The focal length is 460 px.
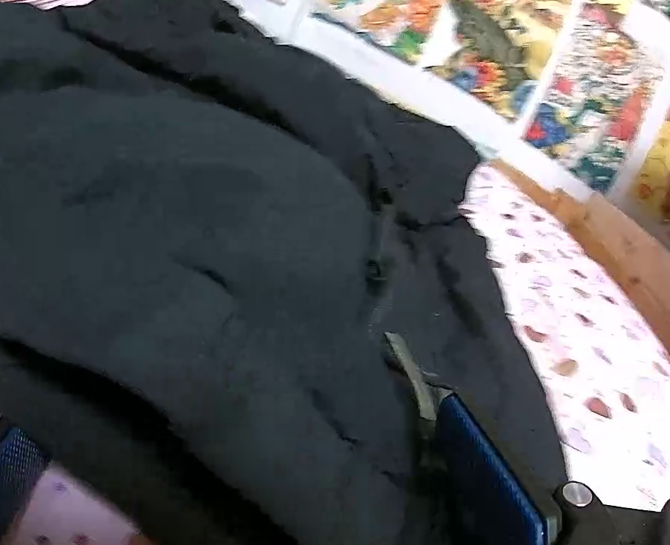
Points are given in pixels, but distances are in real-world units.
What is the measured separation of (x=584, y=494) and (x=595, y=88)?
107.3cm

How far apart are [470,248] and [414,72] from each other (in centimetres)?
73.6

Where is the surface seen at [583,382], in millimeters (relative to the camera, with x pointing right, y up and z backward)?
(173, -73, -273)

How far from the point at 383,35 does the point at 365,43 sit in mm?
46

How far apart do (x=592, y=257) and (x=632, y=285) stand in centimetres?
15.1

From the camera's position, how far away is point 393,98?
97.1cm

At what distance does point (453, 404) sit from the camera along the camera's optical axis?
0.356ft

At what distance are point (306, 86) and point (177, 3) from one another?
263 millimetres

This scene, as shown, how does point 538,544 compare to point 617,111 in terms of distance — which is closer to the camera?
point 538,544

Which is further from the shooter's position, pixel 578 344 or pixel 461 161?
pixel 461 161

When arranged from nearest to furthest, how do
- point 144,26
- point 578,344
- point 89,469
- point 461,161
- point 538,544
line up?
point 538,544 < point 89,469 < point 578,344 < point 144,26 < point 461,161

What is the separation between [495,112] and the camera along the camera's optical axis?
3.092 feet

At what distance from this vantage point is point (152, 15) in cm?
44.5

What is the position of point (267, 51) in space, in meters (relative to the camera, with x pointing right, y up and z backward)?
(-0.059, 0.217, -0.408)

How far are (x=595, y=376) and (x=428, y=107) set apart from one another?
810mm

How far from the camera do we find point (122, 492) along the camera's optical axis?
90mm

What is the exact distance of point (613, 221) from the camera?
0.791 metres

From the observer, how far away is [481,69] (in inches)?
35.68

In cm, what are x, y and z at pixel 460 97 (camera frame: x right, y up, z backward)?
(29.4, 38.2, -94.3)

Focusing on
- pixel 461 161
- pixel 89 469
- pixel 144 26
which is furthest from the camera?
pixel 461 161

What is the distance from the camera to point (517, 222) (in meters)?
0.517

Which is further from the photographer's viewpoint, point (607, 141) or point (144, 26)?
point (607, 141)

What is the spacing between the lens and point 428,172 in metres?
0.452
